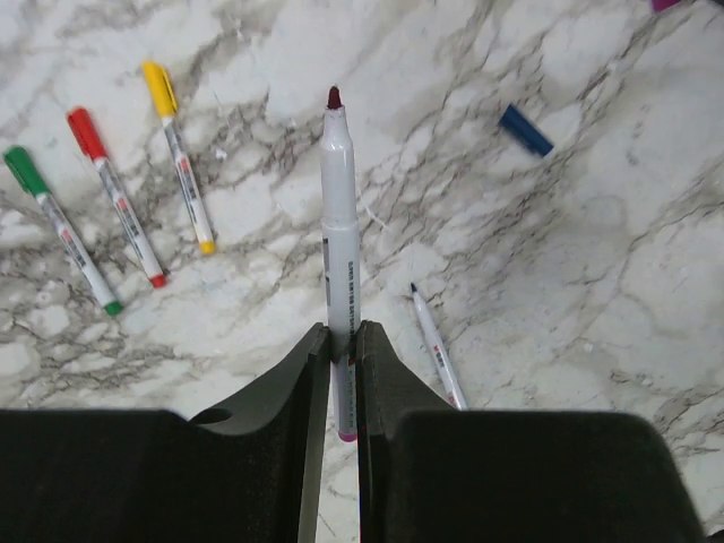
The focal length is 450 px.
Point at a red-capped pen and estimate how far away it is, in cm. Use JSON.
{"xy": [79, 119], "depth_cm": 31.1}
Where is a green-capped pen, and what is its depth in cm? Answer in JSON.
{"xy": [18, 161], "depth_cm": 31.4}
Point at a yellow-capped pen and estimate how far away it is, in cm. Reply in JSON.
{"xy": [156, 78], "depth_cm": 30.9}
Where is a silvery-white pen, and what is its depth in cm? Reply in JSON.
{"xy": [341, 229], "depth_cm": 12.0}
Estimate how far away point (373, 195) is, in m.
0.310
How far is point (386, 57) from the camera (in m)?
0.310
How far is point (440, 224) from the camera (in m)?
0.307
